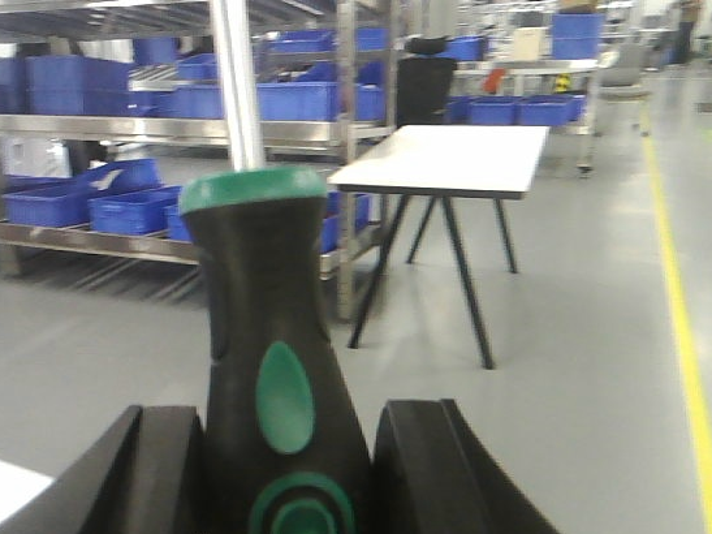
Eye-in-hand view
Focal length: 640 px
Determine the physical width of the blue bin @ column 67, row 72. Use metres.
The estimated width of the blue bin @ column 67, row 72 is 0.163 metres.
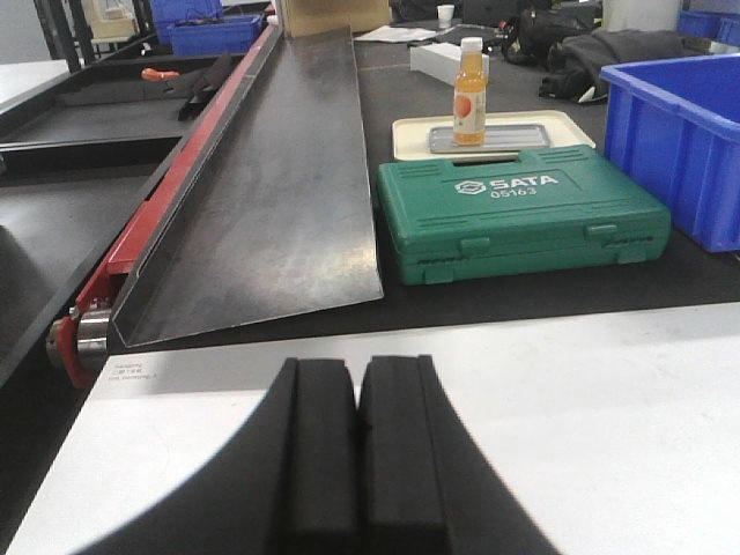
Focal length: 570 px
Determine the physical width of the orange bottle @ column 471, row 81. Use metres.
The estimated width of the orange bottle @ column 471, row 81 is 0.056 metres.
